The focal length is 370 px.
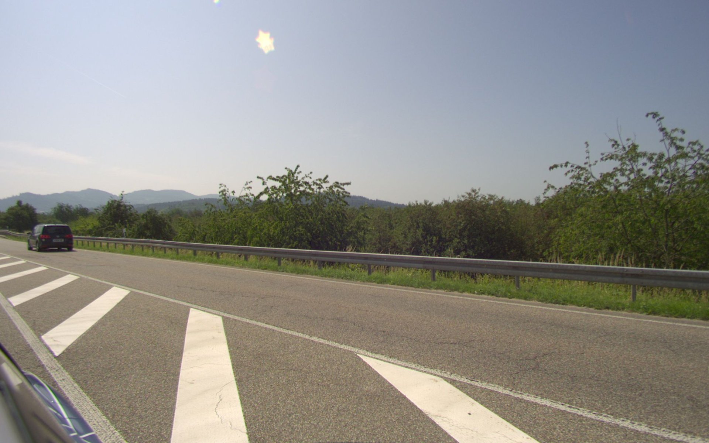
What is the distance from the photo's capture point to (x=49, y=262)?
638 inches

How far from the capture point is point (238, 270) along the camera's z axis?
12.8 meters

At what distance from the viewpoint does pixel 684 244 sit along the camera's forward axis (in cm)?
1087

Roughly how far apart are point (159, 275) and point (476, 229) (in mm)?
21312

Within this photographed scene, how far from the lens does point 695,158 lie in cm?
998

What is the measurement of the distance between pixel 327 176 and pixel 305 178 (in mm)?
3678

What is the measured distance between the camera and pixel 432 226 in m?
29.0

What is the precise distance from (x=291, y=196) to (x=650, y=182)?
1662 cm

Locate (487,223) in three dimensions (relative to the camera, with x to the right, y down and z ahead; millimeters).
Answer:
(10314, 221, 27365)

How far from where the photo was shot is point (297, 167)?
21.7 metres

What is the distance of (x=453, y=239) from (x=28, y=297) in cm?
2487

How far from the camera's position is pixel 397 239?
3098 centimetres

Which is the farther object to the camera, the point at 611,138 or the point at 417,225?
the point at 417,225

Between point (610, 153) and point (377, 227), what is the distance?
862 inches

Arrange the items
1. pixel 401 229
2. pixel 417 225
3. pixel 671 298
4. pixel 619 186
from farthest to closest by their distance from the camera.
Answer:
pixel 401 229
pixel 417 225
pixel 619 186
pixel 671 298

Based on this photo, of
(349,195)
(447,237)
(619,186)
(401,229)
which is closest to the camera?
(619,186)

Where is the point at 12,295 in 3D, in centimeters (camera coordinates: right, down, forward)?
(-748, 164, 818)

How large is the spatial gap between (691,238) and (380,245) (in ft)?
73.5

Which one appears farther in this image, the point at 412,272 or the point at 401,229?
the point at 401,229

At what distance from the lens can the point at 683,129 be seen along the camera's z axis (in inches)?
393

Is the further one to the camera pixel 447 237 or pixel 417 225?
pixel 417 225

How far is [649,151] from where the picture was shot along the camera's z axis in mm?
10716

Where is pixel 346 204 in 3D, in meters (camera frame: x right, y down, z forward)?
(-0.15, -0.89, 21.58)
